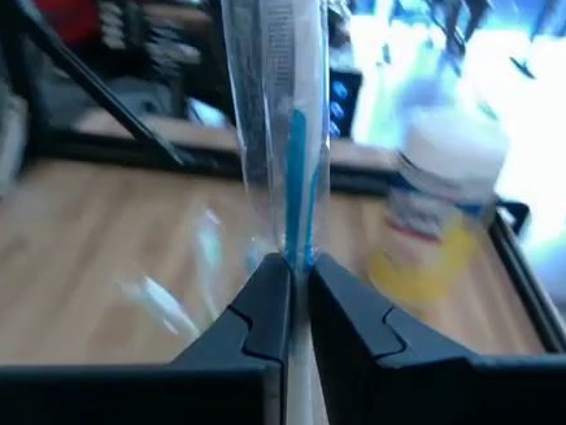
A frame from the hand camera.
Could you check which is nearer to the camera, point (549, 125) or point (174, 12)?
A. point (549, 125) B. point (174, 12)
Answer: B
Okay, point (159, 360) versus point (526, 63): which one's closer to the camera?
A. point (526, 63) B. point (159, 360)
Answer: B
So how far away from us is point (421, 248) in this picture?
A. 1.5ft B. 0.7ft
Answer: A
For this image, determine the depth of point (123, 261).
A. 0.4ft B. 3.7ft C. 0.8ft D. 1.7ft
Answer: D
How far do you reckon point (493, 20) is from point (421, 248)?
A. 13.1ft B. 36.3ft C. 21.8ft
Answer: A
